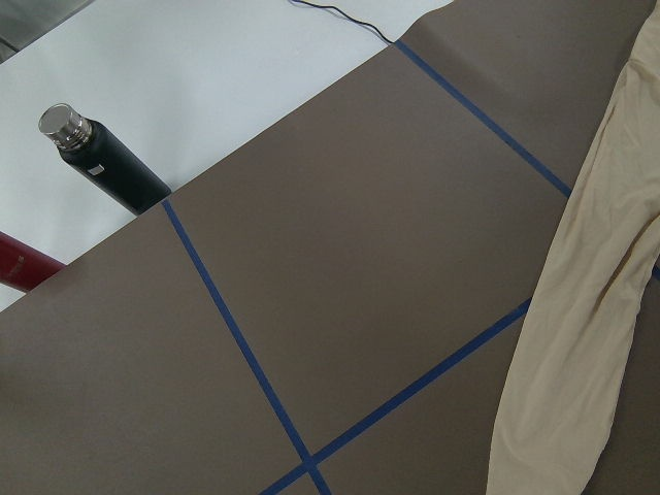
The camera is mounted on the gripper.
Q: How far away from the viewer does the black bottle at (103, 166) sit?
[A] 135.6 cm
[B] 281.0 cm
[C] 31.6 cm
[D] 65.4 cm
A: [D]
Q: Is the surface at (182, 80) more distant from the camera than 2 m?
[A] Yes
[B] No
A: [B]
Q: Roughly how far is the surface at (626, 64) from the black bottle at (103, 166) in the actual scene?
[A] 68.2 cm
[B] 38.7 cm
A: [A]
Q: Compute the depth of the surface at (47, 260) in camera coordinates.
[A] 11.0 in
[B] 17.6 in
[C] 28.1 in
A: [C]
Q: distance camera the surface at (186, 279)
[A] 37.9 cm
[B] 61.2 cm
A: [B]
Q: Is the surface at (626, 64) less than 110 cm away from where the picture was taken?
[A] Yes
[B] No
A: [A]
